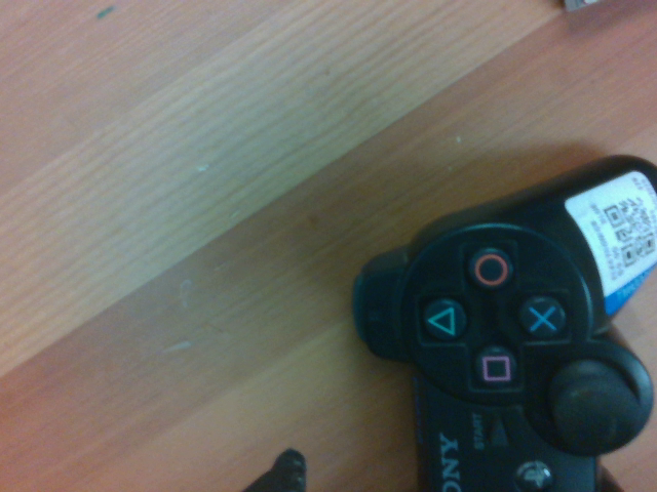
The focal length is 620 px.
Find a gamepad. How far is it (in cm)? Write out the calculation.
Pixel: (514, 350)
Opposite edges: (355, 323), (608, 323)
Size in pixels = 608 - 355 = 253 px
Actual size ~ 5.7 cm
Distance from the camera = focal length * actual size / size in pixels = 620 * 5.7 / 253 = 14.0 cm
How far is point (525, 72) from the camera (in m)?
0.166
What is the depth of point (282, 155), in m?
0.168
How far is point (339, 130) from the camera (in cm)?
16.7
